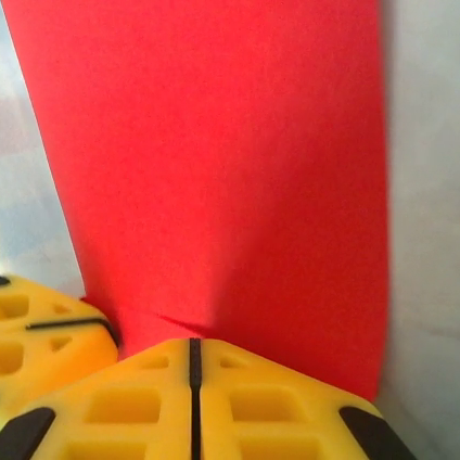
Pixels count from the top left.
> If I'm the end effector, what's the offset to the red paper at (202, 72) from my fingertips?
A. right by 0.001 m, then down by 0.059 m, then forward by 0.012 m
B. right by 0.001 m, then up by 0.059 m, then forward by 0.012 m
B. right by 0.001 m, then up by 0.059 m, then forward by 0.012 m
